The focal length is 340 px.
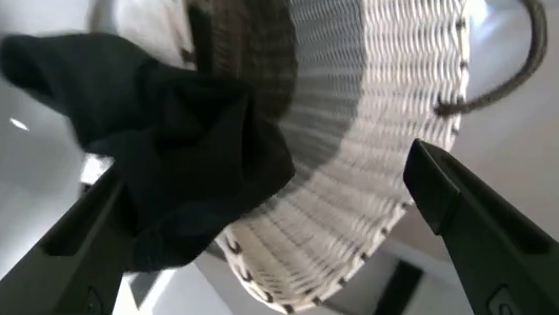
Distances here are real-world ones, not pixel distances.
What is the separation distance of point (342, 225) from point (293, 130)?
222 mm

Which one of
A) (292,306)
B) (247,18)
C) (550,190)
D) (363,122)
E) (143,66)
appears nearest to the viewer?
(143,66)

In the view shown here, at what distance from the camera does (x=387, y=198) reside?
38.6cm

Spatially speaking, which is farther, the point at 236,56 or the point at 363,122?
the point at 236,56

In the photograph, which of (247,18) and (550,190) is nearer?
(247,18)

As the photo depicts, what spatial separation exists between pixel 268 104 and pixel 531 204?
662 millimetres

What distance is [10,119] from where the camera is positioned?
51.9 cm

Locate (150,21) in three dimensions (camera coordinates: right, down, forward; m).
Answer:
(-0.082, -0.086, 0.208)

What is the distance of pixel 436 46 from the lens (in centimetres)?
38.3

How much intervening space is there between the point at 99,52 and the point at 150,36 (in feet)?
0.135

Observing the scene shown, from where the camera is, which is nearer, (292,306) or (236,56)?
(292,306)

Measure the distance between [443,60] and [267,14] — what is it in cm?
30.4

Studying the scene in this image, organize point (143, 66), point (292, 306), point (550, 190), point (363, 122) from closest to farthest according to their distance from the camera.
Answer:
point (143, 66)
point (292, 306)
point (363, 122)
point (550, 190)

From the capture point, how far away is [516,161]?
872 mm

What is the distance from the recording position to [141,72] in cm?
22.2

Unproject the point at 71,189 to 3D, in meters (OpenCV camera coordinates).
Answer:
(-0.383, 0.058, 0.593)

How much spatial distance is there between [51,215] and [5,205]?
2.81 inches

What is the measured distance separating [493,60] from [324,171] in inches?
32.46

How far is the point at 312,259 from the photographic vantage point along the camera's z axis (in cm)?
37.8

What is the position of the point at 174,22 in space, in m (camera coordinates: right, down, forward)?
(-0.063, -0.081, 0.198)

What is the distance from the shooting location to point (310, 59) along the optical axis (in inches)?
22.03

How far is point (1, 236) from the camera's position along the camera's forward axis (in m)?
0.548

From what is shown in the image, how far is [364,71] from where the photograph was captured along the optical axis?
0.481m
